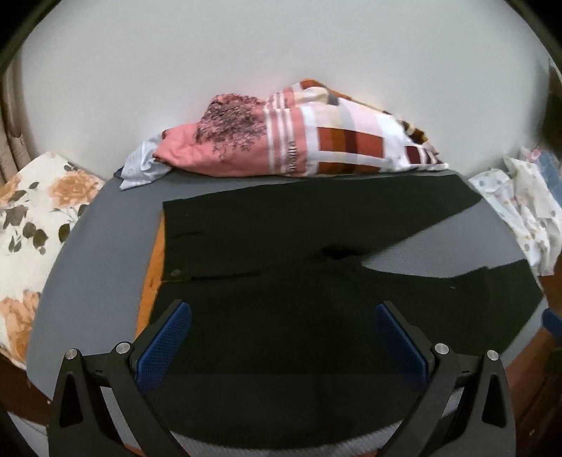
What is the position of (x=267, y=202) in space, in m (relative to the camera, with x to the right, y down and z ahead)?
(-0.024, -0.062, 0.387)

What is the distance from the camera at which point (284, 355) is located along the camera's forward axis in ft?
0.688

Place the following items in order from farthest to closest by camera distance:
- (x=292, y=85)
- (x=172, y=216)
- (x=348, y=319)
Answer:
(x=292, y=85)
(x=172, y=216)
(x=348, y=319)

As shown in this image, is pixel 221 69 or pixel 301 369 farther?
pixel 221 69

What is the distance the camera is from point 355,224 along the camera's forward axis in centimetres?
35.6

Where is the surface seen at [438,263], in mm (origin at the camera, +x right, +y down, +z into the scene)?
(280, 47, 309)

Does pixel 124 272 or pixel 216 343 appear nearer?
pixel 216 343

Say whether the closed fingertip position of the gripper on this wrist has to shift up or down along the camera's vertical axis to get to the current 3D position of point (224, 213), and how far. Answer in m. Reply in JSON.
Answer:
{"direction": "up", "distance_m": 0.075}

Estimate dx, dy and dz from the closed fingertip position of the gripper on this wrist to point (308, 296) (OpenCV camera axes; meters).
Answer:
(0.035, 0.040, 0.133)

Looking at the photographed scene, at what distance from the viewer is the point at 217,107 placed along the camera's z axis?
43.1 cm

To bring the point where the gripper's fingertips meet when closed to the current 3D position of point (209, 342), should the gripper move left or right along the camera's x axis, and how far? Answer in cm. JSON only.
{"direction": "left", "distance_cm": 8.3}

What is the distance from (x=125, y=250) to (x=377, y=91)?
73.3 cm

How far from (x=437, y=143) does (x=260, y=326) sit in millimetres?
844

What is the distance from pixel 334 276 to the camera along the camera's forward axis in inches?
11.24

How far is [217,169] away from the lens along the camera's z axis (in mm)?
438

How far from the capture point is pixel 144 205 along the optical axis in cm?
40.4

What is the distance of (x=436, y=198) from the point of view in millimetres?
437

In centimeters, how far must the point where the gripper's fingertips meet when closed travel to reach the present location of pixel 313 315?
13.5

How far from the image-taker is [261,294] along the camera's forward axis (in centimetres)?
26.5

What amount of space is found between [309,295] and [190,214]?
252 millimetres

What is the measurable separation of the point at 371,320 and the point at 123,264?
1.297ft

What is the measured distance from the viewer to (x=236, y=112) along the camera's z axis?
405 mm

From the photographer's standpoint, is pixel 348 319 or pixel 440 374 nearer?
pixel 440 374

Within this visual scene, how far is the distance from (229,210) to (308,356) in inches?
10.63

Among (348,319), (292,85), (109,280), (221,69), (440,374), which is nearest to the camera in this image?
(440,374)

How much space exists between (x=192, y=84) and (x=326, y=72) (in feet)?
1.151

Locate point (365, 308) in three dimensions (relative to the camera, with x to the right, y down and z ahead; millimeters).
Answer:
(108, 91, 253)
